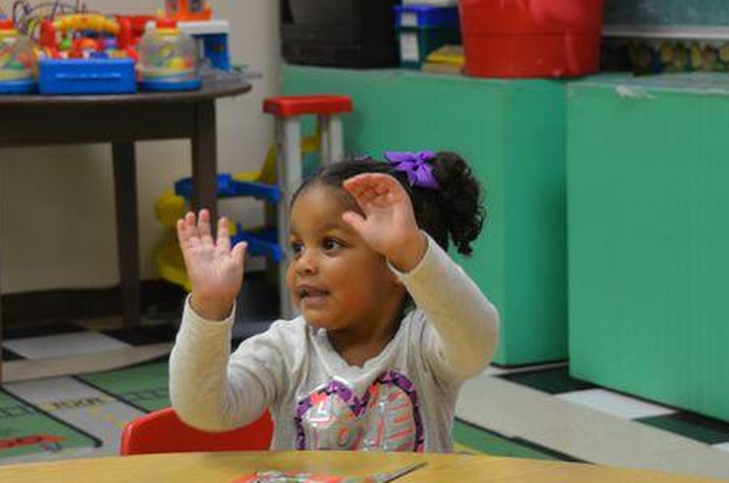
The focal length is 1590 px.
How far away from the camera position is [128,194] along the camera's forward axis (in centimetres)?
460

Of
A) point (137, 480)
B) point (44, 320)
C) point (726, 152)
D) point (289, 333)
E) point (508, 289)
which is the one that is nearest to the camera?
point (137, 480)

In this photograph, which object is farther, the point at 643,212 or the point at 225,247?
the point at 643,212

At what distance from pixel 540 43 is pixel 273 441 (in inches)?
90.6

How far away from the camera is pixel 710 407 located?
131 inches

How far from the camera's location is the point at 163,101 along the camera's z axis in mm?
3896

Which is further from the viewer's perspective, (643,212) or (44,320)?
(44,320)

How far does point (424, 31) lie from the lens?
438 centimetres

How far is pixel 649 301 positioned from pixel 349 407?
1.90m

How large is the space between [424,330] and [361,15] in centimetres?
286

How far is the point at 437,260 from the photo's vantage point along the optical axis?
152cm

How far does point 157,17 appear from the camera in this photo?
419 cm

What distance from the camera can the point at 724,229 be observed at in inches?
129

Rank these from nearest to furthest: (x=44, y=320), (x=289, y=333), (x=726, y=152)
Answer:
(x=289, y=333), (x=726, y=152), (x=44, y=320)

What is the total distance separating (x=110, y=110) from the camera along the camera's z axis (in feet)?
12.7

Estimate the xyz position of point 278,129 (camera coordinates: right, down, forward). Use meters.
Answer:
(-0.24, -0.31, 4.40)

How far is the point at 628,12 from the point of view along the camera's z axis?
4063 millimetres

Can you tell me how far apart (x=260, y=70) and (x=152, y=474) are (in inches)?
145

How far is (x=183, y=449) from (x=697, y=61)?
8.07ft

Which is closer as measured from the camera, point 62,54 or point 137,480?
point 137,480

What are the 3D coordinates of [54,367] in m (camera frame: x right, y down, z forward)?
(-0.78, 0.32, 4.01)

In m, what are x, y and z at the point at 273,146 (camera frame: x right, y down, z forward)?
(-0.28, -0.29, 4.82)

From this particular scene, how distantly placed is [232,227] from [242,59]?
646 mm
